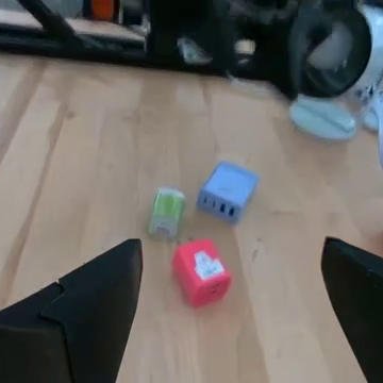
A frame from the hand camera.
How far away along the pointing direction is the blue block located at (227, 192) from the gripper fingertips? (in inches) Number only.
8.3
